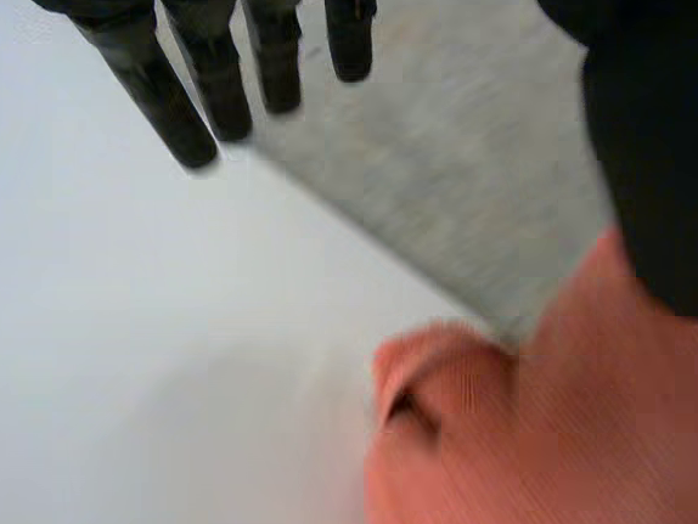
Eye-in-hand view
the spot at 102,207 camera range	46.4 centimetres.
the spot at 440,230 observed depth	49.1 centimetres.
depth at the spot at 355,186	50.0 centimetres.
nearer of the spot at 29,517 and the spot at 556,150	The spot at 29,517.
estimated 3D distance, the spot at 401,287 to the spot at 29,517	36.4 centimetres.
